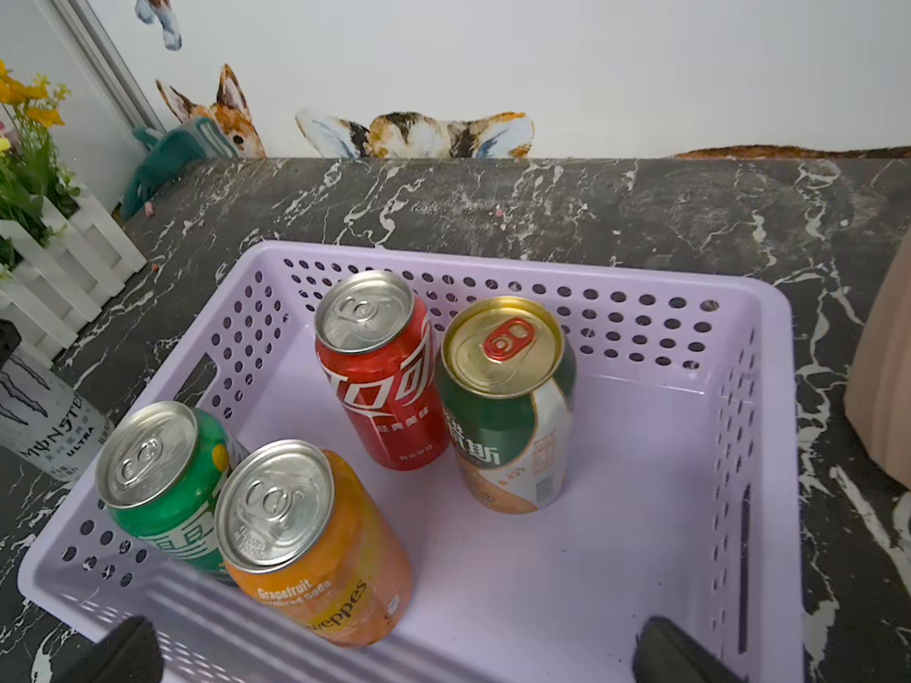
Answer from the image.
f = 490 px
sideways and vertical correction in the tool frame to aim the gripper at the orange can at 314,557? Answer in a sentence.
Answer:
Move 1.3in left and 2.4in down.
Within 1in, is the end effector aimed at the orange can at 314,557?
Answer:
No
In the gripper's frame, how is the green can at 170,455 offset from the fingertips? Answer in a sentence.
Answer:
Move 4.4in left, 2.1in down and 5.1in forward.
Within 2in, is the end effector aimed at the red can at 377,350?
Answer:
Yes
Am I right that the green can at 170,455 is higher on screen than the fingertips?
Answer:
Yes.
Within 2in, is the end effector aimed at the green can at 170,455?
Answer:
No
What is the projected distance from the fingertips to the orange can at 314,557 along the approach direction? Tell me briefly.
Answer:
3.0in.
